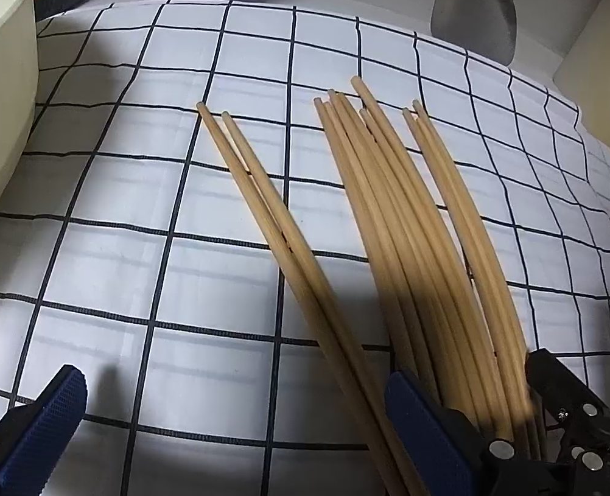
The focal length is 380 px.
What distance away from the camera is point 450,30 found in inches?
10.50

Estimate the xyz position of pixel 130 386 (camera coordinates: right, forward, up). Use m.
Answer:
(-0.059, 0.113, -0.048)

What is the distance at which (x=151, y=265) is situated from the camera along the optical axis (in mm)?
138

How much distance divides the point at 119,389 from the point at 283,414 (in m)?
0.06

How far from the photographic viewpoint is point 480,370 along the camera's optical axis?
14.7cm

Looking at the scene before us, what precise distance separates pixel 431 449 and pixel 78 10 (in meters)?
0.34

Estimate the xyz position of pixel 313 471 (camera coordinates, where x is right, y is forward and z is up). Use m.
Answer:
(0.006, 0.115, -0.078)

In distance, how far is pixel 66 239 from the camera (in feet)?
0.43

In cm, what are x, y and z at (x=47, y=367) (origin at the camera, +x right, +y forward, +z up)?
(-9.1, 10.6, -4.3)

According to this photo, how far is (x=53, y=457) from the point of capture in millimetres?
68

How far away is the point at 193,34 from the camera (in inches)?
8.27

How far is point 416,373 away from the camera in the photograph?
0.14 m

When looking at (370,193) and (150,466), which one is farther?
(370,193)

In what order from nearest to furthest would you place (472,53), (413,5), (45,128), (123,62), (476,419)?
(476,419) → (45,128) → (123,62) → (472,53) → (413,5)

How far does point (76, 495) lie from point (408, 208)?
186 millimetres

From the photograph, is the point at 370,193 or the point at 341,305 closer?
the point at 341,305

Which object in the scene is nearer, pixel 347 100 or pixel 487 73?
pixel 347 100

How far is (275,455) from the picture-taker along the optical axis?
115mm

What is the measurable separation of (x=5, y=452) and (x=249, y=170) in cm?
15.0

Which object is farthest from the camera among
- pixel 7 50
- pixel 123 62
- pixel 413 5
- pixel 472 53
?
pixel 413 5

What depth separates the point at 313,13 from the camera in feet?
0.77

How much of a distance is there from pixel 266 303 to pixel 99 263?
0.225 ft

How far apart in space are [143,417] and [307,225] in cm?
10.4
